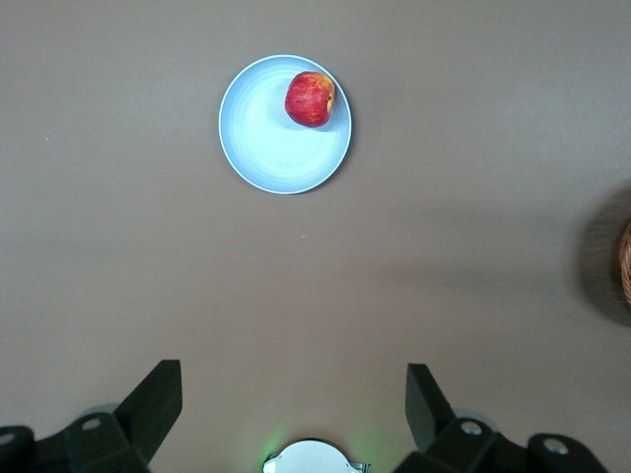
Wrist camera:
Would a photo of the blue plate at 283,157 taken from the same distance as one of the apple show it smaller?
no

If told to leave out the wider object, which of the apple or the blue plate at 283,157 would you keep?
the apple

